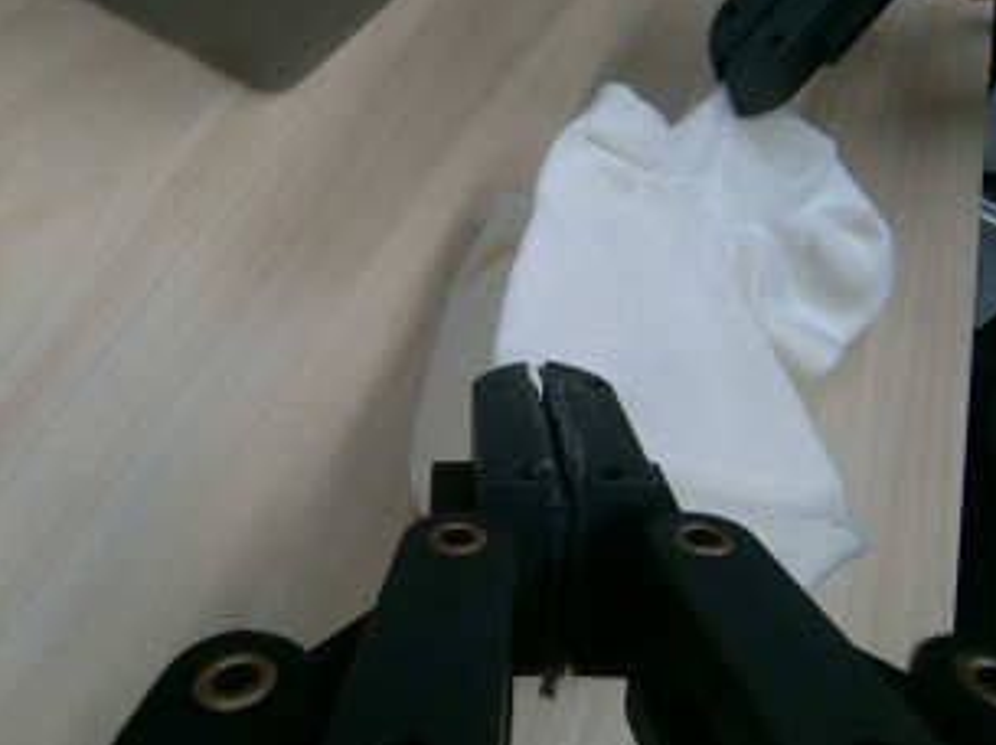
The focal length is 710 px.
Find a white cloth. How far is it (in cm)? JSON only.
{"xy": [700, 259], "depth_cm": 15.0}
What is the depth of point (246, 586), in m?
0.144
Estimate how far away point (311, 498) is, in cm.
15.4
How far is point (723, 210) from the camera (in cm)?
16.4
